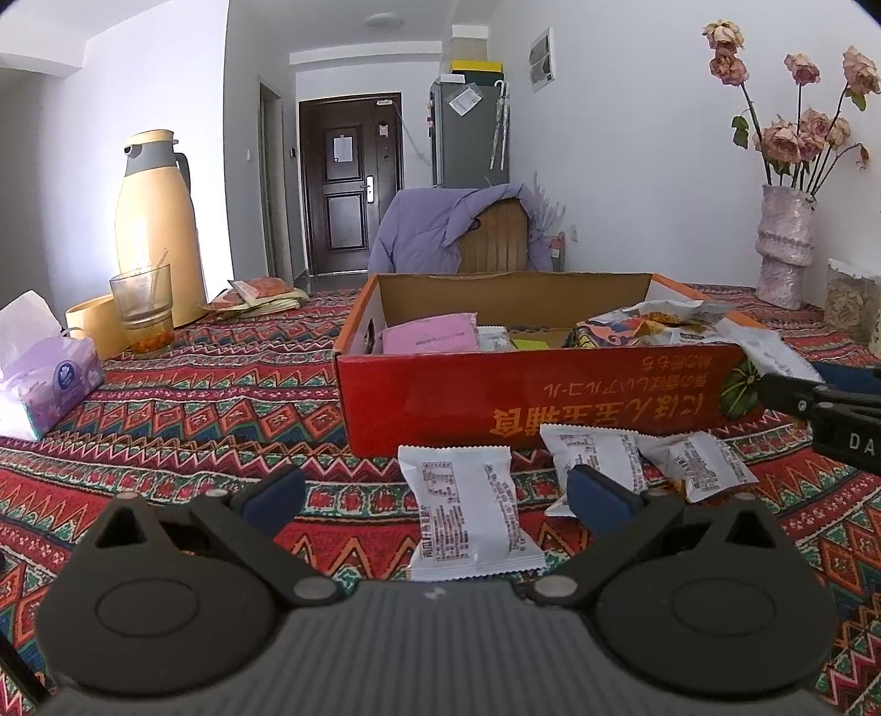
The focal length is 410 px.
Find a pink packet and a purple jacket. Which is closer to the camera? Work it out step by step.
Pink packet: at (454, 331), depth: about 26.1 cm
Purple jacket: at (423, 224), depth: about 116.8 cm
Compare the depths: 26.1 < 116.8
Closer: pink packet
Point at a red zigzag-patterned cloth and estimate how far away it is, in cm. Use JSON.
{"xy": [240, 403], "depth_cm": 30.6}
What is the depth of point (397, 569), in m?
0.169
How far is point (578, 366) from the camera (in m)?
0.224
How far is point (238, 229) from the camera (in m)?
2.517
